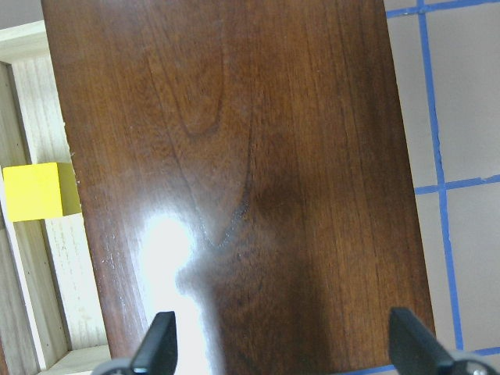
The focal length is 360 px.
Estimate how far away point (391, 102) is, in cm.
28.0
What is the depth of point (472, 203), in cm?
49.5
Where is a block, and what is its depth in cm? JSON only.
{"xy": [41, 191], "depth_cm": 33.9}
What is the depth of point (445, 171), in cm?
49.3
